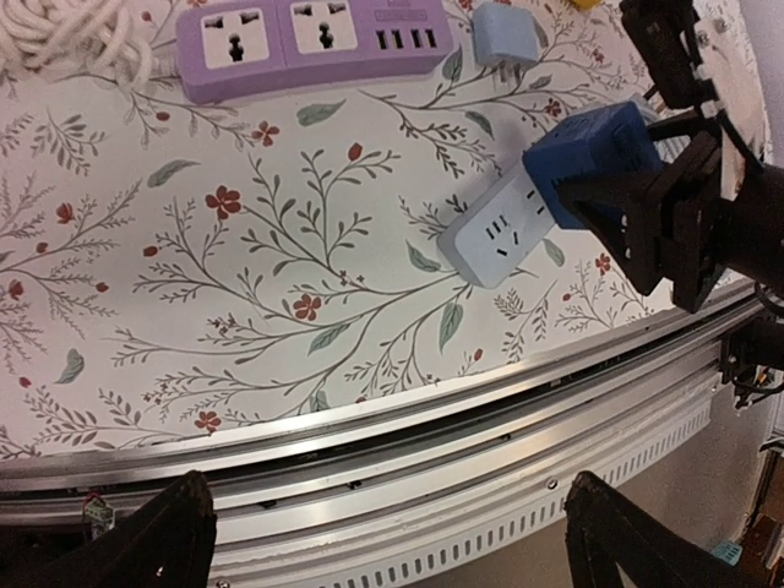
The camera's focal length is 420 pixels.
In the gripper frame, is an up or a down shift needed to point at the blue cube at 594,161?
Shift up.
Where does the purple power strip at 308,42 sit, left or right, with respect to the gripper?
The answer is left.
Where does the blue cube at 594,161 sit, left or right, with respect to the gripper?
The answer is right.
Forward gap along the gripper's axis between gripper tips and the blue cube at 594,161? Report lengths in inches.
Around 5.7 inches forward.
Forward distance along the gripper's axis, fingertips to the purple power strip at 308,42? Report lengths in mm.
Close to 171 millimetres.
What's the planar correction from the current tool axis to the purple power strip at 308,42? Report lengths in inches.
Move 1.7 inches left and 4.9 inches up.
